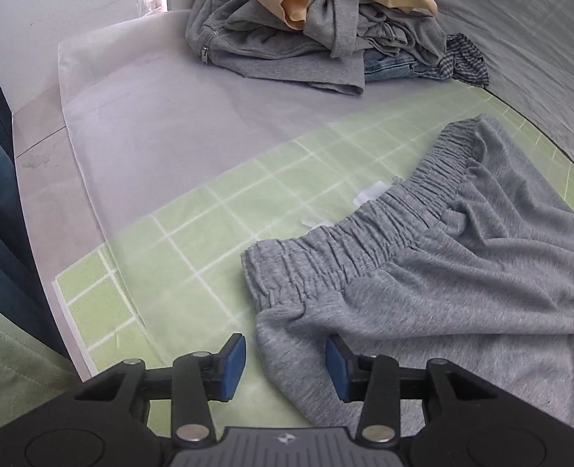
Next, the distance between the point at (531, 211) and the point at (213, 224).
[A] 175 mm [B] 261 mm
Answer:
[B]
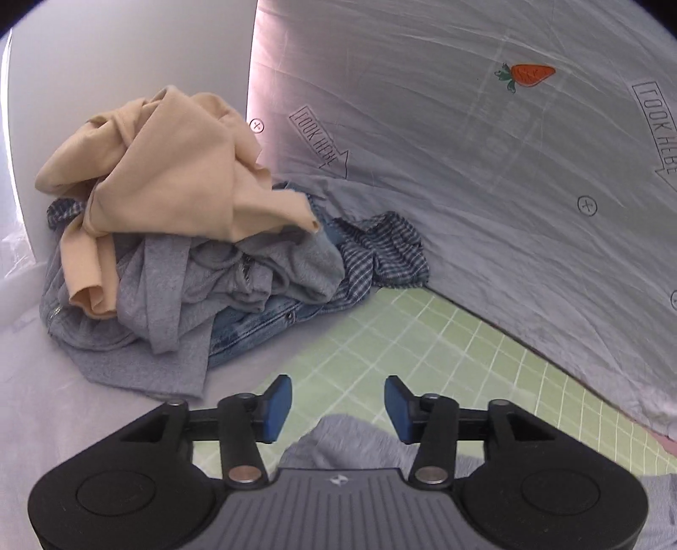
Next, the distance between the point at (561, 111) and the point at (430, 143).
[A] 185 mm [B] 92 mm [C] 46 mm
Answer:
[A]
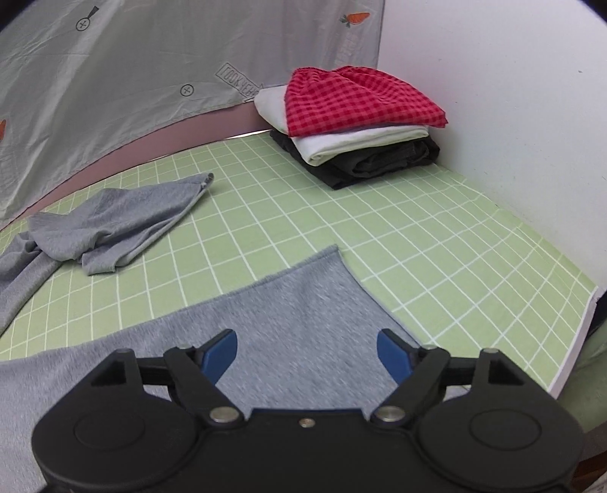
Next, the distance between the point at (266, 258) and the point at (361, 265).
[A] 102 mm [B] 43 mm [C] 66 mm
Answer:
[A]
